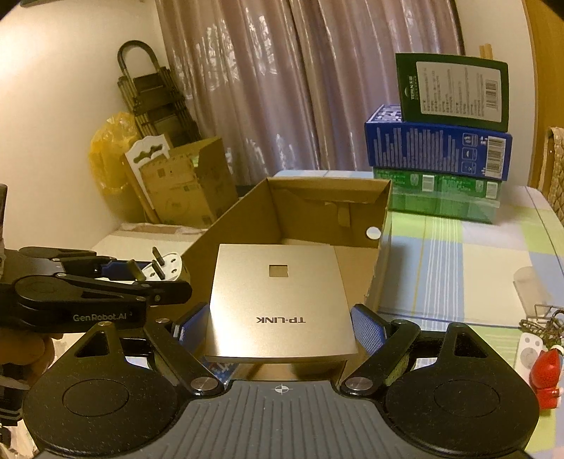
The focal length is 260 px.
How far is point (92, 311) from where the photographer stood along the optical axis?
0.374 feet

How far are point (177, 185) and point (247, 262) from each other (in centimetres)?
116.2

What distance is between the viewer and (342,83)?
3.978 ft

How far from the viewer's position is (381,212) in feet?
1.260

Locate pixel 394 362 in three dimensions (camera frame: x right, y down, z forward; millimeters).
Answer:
(33, 34, 65)

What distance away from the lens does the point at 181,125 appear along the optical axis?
1745 mm

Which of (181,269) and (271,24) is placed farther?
(271,24)

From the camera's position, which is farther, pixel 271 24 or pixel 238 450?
pixel 271 24

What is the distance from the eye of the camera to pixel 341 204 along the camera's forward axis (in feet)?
1.336

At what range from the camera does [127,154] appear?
1.203 m

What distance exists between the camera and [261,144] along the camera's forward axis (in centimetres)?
170.6

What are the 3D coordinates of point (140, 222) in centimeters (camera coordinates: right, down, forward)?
(-87.6, -13.8, 148.6)

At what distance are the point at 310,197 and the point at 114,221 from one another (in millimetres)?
1536

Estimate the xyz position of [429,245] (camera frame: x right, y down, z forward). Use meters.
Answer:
(0.260, 0.002, 0.411)

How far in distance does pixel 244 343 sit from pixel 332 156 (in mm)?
1523

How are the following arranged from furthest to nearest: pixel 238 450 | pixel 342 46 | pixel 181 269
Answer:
pixel 342 46
pixel 181 269
pixel 238 450

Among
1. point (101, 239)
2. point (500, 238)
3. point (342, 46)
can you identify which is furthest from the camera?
point (101, 239)

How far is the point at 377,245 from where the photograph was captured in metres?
0.424

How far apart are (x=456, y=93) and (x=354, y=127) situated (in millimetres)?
1135

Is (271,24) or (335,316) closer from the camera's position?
(335,316)

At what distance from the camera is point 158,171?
118.6 cm

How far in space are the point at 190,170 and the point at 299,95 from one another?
0.797m

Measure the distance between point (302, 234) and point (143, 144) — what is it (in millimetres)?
1293
